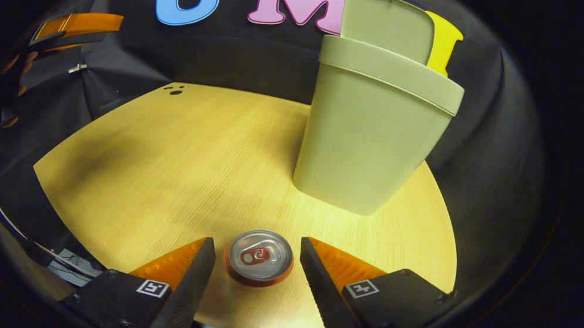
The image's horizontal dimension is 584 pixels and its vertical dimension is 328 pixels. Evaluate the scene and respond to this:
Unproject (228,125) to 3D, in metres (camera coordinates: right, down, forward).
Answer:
(-0.170, -0.121, 0.485)

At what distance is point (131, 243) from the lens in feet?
0.601

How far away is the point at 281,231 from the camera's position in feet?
0.905

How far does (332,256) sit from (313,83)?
62.0 cm

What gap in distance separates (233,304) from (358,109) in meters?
0.326

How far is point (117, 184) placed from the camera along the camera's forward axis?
0.251 metres

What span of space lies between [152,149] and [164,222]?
22.3 cm

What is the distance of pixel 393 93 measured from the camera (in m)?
0.194

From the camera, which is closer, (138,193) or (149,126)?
(138,193)

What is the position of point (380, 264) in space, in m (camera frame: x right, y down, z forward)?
(0.162, 0.189, 0.254)

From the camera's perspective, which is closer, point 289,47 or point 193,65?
point 289,47

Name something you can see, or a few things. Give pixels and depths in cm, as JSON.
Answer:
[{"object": "pale green plastic desktop bin", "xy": [370, 139], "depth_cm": 25.0}, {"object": "pale wooden desk", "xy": [164, 169], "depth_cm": 31.6}]

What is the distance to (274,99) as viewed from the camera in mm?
678

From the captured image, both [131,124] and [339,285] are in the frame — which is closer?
[339,285]

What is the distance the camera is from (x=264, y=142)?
452 mm

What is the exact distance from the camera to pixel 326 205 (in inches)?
13.33

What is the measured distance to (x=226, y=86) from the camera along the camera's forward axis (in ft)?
2.250

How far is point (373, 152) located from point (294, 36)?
46.7cm
